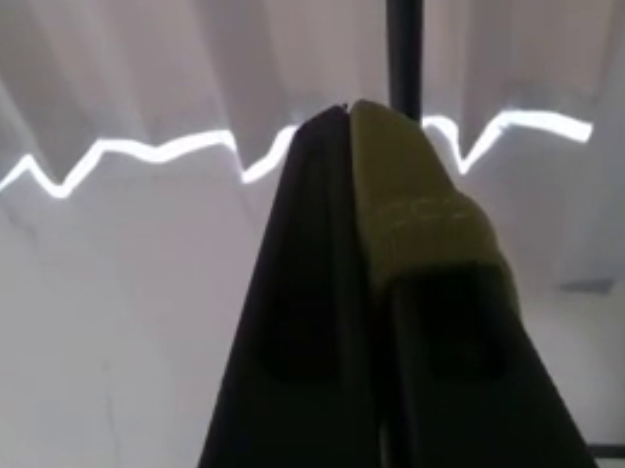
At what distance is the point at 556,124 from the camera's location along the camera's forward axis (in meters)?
1.464

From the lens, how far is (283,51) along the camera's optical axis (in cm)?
136.0

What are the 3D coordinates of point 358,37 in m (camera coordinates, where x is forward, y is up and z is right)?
(1.306, 0.331, 0.078)

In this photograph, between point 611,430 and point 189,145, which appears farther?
point 189,145

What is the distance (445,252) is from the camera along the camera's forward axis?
0.263 feet

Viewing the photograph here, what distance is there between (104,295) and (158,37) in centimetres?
45.7

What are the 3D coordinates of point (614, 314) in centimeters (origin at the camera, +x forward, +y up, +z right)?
(126.6, -12.4, 47.1)

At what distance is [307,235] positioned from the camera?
87 mm

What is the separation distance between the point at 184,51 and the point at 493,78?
0.536m

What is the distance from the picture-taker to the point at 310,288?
8.1cm

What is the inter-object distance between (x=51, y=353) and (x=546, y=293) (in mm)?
820

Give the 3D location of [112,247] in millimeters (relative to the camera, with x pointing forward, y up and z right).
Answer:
(1435, -23, -363)

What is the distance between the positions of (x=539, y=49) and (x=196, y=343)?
2.536ft

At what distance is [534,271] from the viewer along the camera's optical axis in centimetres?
131.1

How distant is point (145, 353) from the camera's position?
131.6 cm

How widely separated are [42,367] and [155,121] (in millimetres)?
493

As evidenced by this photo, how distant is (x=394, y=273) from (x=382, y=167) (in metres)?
0.015

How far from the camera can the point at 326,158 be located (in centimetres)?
9.8

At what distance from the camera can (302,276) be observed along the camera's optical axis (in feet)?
0.270

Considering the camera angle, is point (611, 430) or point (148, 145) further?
point (148, 145)
